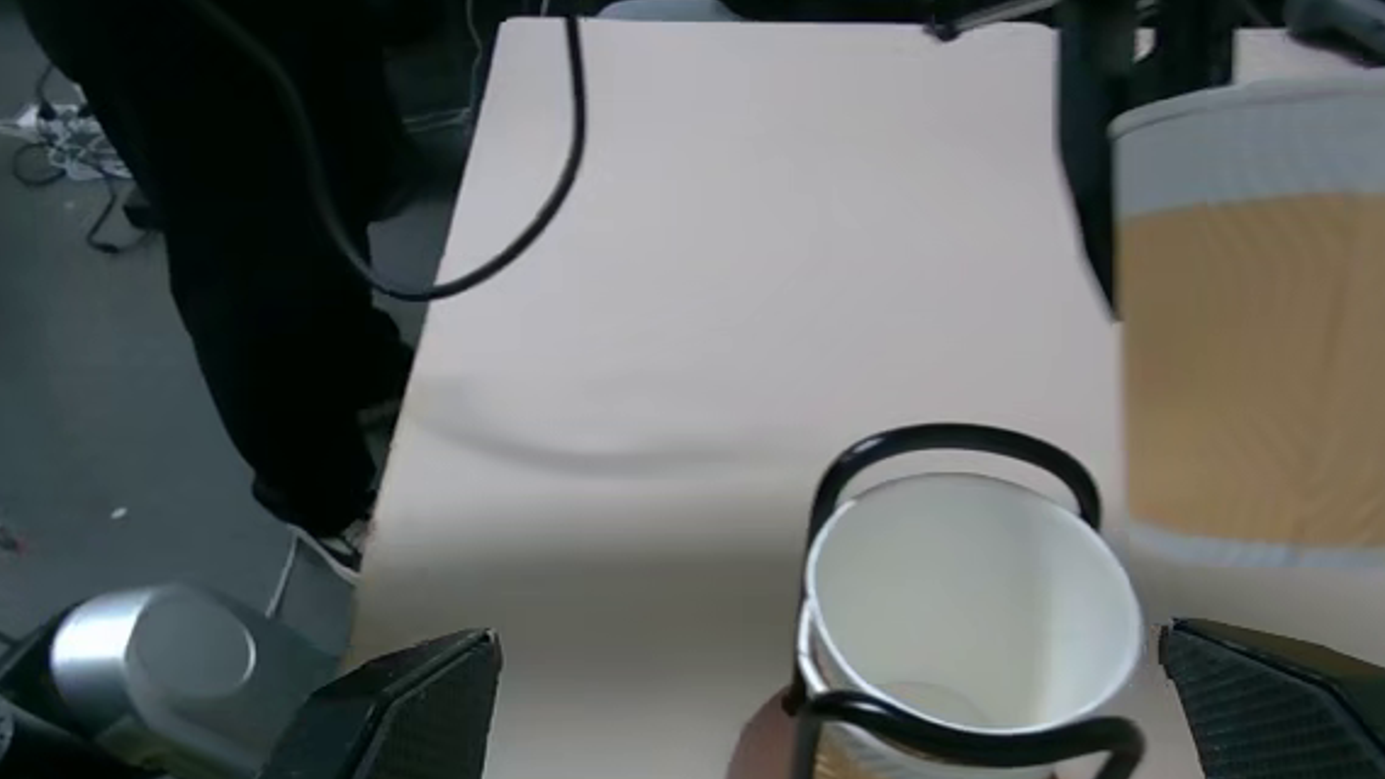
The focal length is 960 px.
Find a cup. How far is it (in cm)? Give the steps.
Location: (1310, 222)
Edge pixels: (1315, 81), (1315, 561)
Size in the image = 561 − 81 = 480 px
Actual size ≈ 9.2 cm
Depth = focal length × actual size ÷ size in the image = 960 × 9.2 ÷ 480 = 18.4 cm
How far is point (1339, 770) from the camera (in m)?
0.07
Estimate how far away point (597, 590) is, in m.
0.36
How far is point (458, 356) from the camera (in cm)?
45.0
